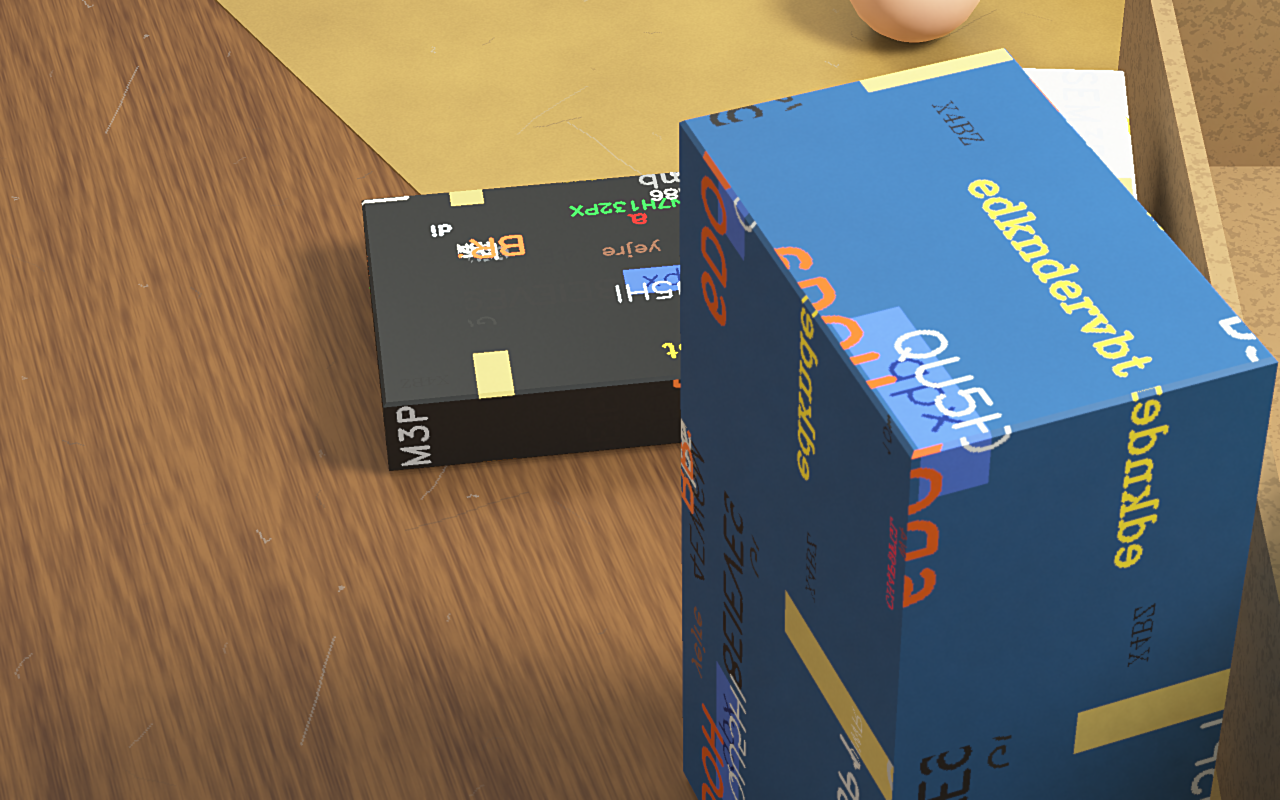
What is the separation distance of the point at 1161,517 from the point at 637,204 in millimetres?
289

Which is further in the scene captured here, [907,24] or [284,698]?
[907,24]

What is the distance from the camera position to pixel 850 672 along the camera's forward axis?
507mm

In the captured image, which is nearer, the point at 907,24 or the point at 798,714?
the point at 798,714

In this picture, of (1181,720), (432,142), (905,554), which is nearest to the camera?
(905,554)

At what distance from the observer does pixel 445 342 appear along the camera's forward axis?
710mm

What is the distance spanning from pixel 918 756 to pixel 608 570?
19.1cm

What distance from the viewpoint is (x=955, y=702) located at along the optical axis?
493 mm

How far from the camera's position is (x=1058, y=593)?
1.595 ft

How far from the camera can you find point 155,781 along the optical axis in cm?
63.2

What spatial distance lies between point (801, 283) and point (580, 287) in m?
0.242

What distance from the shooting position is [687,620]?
0.598 metres

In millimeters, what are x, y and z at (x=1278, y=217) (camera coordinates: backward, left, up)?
(-775, -165, 47)

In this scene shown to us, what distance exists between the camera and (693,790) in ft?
2.052

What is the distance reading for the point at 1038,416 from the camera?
0.461 meters

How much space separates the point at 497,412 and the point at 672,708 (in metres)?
0.092

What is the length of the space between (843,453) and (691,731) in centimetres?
14.6

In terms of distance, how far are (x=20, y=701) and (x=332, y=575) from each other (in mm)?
76

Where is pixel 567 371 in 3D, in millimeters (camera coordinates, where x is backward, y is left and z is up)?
(-701, 17, 7)

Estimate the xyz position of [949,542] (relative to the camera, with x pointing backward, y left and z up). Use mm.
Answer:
(-469, -48, -22)

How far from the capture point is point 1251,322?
74.1 centimetres

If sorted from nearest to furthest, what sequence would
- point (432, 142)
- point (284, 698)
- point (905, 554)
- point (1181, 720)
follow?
1. point (905, 554)
2. point (1181, 720)
3. point (284, 698)
4. point (432, 142)
